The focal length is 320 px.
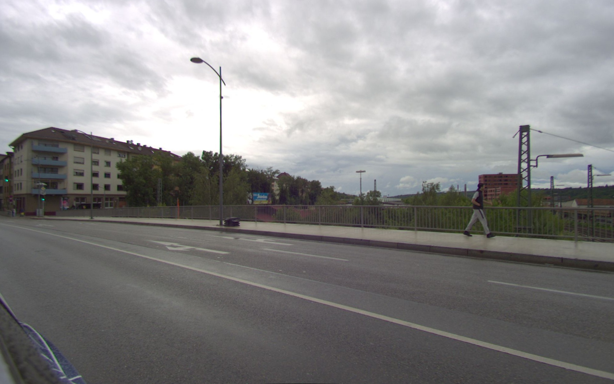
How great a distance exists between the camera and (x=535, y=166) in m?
16.4

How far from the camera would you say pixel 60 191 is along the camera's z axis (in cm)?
6911

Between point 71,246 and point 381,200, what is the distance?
6455 cm

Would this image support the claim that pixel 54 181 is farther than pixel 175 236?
Yes

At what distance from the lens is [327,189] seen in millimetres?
27651

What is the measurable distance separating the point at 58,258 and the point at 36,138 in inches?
3066

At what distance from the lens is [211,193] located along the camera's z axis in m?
35.9

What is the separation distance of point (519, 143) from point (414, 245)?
11.1 meters

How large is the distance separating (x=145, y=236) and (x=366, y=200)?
197 ft

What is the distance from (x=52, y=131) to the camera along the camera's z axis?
239 ft

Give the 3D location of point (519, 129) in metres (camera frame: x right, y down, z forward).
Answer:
(11.24, -3.11, 16.49)

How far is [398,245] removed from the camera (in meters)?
9.97

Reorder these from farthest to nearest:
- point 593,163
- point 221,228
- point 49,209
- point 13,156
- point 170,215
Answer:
1. point 13,156
2. point 49,209
3. point 593,163
4. point 170,215
5. point 221,228

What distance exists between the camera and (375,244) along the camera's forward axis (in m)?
10.5

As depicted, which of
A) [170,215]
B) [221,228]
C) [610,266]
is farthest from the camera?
[170,215]

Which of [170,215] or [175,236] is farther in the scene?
[170,215]

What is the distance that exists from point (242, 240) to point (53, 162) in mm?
76734

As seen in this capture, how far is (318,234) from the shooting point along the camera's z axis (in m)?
12.4

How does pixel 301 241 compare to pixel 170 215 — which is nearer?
pixel 301 241

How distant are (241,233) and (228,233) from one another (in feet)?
3.86

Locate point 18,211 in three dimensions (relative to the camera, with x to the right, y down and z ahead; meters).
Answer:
(-64.54, 4.50, 72.60)

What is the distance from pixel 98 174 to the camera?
78.8 metres

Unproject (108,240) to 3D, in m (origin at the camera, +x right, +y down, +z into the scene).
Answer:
(-7.14, 1.78, 11.76)
